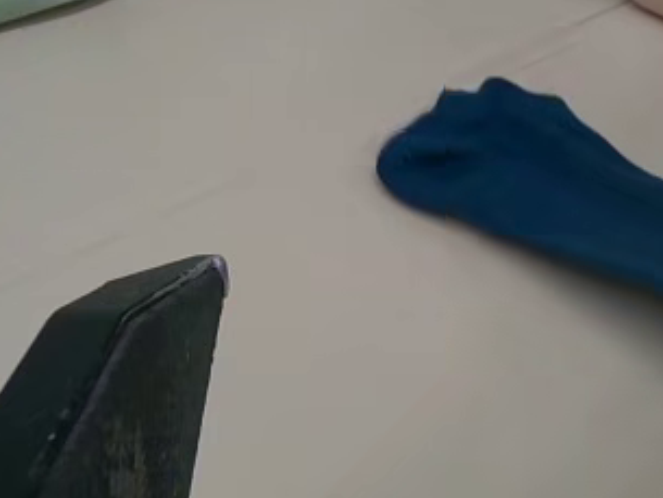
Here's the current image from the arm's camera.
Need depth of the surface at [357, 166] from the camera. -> 33.3 cm
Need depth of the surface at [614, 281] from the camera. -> 27.7 cm
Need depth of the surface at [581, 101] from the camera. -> 36.8 cm
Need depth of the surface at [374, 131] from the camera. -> 35.1 cm
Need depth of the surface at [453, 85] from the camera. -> 37.9 cm
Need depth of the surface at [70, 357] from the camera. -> 7.5 cm
